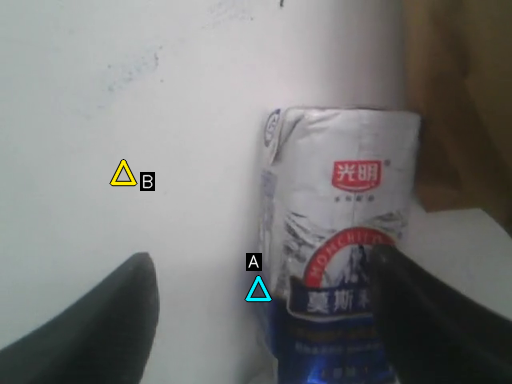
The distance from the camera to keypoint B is 6 inches.
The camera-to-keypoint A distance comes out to 6 inches.
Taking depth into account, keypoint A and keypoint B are 3 inches apart.
